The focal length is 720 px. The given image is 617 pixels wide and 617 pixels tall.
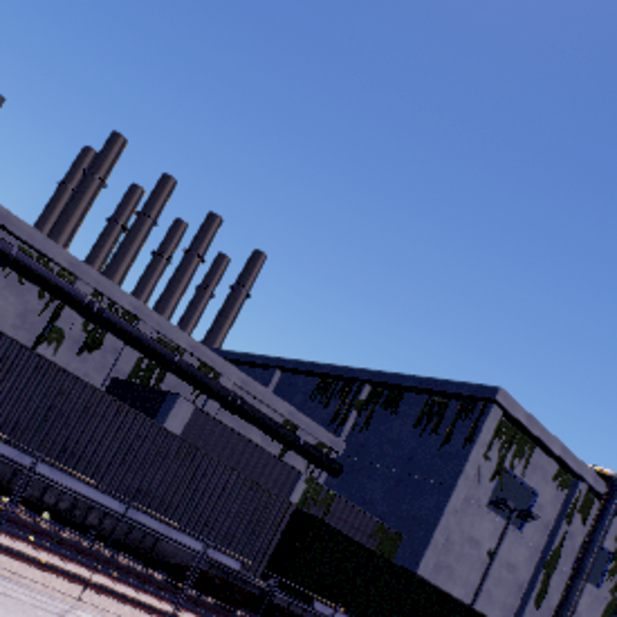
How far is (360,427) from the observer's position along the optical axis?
152 ft

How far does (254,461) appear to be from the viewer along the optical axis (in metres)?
32.9

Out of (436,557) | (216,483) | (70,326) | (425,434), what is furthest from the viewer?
(425,434)

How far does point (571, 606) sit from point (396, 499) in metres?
12.5

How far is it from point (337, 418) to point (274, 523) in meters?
26.6

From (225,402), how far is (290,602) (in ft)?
61.0

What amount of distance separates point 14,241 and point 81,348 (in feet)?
20.4

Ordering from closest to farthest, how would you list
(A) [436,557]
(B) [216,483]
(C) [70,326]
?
(B) [216,483]
(C) [70,326]
(A) [436,557]

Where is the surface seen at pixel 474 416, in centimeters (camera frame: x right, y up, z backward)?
(884, -618, -4017)

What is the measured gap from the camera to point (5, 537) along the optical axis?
47.9 ft

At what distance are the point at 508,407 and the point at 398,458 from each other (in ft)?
23.2

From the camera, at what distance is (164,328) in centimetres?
3797

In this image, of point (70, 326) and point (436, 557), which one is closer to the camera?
point (70, 326)

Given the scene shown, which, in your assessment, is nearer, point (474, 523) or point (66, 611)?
point (66, 611)

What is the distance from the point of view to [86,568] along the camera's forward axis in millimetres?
15845

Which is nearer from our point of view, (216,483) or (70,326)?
(216,483)

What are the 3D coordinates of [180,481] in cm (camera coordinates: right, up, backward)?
(-371, -504, -1984)

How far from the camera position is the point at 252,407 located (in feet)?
134

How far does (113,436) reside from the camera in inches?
732

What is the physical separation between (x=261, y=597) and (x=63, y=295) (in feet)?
58.5

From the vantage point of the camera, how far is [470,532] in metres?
39.9

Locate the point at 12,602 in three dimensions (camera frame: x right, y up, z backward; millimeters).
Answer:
(-4761, -4748, -10572)

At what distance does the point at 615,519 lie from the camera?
4871cm
